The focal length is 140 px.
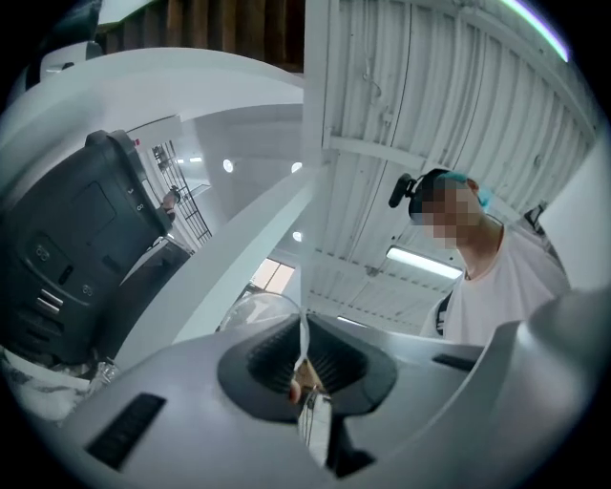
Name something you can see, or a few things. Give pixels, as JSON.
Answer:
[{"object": "clear cup", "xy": [250, 307]}]

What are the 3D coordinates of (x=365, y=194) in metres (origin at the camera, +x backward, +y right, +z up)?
(-1.607, 0.738, 0.595)

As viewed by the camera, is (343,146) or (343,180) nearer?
(343,146)

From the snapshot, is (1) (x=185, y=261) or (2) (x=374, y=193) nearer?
(1) (x=185, y=261)

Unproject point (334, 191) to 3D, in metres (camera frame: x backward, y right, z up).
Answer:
(-1.749, 0.392, 0.665)

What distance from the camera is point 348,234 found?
2123 millimetres

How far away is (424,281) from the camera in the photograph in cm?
207.3

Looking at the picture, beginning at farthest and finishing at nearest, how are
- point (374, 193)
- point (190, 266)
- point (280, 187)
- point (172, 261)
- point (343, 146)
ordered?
point (374, 193), point (343, 146), point (280, 187), point (172, 261), point (190, 266)

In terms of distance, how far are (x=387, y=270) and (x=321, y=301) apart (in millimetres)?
2368

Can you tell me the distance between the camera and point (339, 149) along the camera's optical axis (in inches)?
53.36

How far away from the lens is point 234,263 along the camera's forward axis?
1.942ft

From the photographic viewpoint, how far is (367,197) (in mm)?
1622

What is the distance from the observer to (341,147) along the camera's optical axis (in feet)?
4.07

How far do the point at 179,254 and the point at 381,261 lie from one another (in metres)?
2.52

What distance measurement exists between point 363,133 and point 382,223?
3.663 ft

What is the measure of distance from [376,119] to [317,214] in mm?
1327

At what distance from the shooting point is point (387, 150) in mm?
1105

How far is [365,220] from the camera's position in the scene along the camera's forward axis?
1.83 metres
